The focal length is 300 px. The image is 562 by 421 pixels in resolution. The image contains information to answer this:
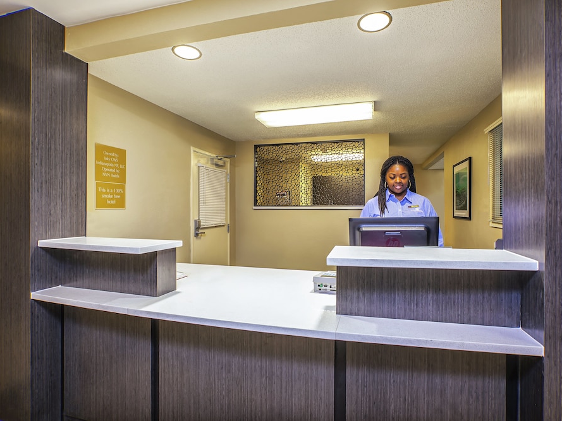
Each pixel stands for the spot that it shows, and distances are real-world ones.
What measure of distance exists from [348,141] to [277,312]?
3.52 metres

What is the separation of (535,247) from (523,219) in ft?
0.41

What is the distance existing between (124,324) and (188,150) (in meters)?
2.48

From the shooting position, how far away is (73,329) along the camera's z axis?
184 cm

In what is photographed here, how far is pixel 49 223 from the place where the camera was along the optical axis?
180 cm

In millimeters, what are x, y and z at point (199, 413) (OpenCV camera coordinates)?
(-409, 1025, 1540)

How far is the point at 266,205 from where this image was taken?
4.77 meters

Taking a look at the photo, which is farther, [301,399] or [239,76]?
[239,76]

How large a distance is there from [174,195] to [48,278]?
1.74 m

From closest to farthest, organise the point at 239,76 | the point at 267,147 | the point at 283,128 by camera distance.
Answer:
the point at 239,76, the point at 283,128, the point at 267,147

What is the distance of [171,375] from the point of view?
1592 millimetres

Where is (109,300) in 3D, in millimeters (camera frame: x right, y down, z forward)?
(-863, 454, 1562)

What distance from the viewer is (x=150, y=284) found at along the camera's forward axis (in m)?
1.61

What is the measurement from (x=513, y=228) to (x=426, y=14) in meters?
1.28

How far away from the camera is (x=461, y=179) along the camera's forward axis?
12.9 ft

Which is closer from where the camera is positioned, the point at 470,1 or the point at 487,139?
the point at 470,1

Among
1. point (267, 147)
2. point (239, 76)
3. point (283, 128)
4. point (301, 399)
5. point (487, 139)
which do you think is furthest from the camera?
point (267, 147)

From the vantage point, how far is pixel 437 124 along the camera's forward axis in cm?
372

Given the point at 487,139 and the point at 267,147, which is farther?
the point at 267,147

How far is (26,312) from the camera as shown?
5.75ft

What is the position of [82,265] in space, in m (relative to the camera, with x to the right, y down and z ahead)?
(-1.17, 0.32, 1.83)

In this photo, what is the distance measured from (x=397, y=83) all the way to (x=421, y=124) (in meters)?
1.41

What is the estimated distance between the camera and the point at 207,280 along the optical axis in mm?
1956
